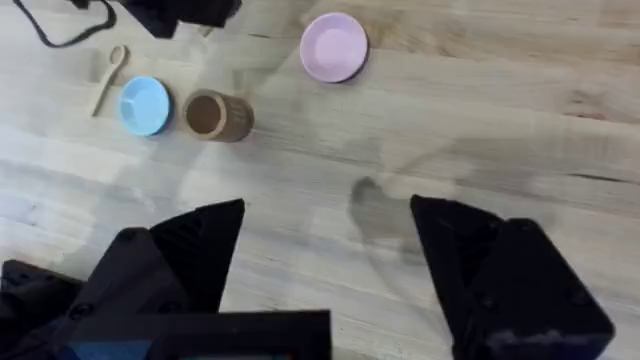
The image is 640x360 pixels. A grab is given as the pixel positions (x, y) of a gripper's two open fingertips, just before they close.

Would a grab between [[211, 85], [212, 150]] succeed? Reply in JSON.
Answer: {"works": true}

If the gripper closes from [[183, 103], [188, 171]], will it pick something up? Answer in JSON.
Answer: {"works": false, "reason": "slips"}

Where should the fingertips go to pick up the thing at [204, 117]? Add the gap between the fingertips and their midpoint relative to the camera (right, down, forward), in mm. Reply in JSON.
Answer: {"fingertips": [[212, 150], [225, 85]], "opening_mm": 78, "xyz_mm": [-126, -67, 435]}

